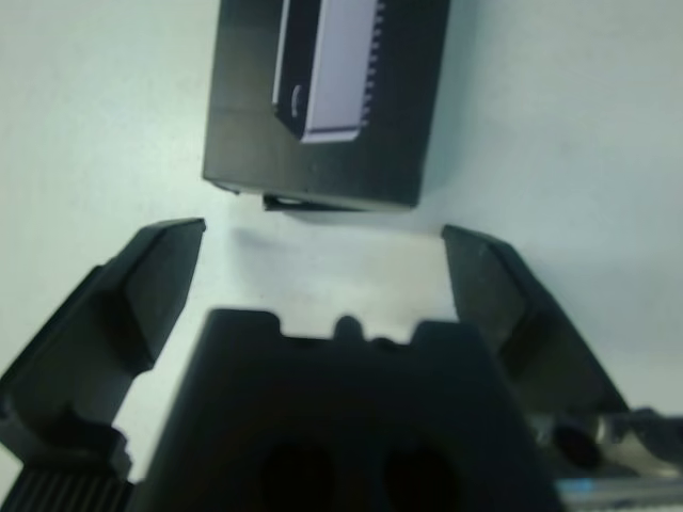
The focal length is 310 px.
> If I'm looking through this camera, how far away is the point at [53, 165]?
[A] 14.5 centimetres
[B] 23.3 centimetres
[A]
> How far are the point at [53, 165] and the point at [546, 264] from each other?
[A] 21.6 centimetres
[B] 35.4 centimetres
[A]
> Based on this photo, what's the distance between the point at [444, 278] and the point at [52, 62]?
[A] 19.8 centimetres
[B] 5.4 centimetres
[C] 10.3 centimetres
[A]
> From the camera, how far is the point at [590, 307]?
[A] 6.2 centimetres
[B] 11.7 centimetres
[B]
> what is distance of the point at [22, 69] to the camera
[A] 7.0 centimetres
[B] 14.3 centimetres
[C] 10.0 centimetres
[B]
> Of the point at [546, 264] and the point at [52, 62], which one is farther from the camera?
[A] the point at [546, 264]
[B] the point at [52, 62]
[B]
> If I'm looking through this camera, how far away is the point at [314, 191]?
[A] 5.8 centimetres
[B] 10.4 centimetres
[B]
